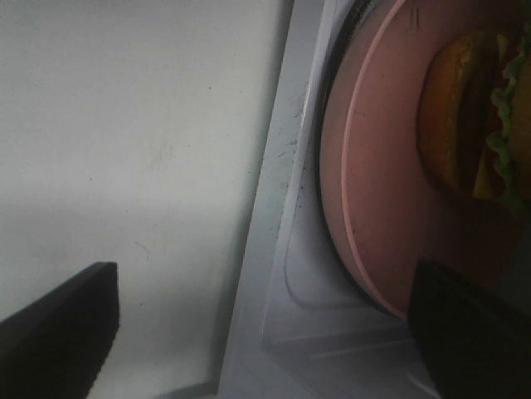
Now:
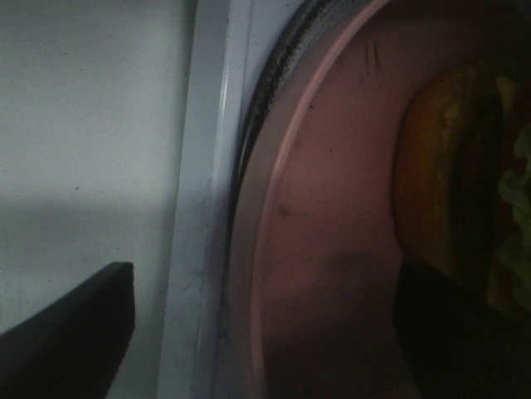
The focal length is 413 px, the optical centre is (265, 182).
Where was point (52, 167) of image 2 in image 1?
[200, 67]
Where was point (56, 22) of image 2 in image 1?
out of view
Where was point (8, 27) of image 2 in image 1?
out of view
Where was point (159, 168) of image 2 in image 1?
[262, 81]
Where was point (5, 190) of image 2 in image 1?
[172, 77]
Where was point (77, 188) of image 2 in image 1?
[212, 85]
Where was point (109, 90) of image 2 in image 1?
[237, 19]
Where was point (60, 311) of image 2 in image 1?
on the gripper
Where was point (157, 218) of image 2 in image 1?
[257, 117]
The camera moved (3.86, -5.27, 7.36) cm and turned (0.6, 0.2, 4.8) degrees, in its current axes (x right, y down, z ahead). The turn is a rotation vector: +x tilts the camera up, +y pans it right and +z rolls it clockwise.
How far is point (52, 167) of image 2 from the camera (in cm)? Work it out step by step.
Same point in image 1: (200, 67)
Lens distortion: small
With the camera's turn undone = (200, 67) rotated by (-0.6, -0.2, -4.8) degrees = (190, 77)
Shift in x = 190 - 52 = 138 px
Pixels from centre = 190 - 265 = -75 px
Depth = (focal length * move right - pixels from centre * move ahead) / shift = (413 * 3.86 - (-75) * 7.36) / 138 = (1594.18 - (-552)) / 138 = 2146.18 / 138 = 15.6 cm
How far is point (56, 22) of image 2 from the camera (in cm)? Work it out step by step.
Same point in image 1: out of view, so can't triangulate
Estimated depth ~ 15.5 cm
